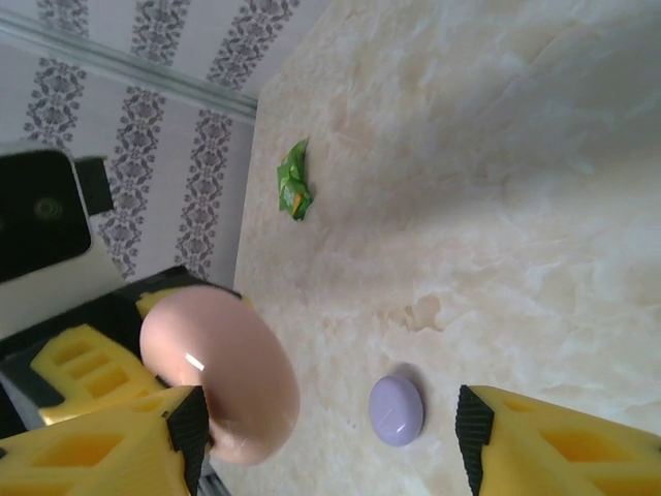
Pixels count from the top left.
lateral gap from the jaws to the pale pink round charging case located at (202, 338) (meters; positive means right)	-0.030
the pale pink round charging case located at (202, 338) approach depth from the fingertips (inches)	0.3
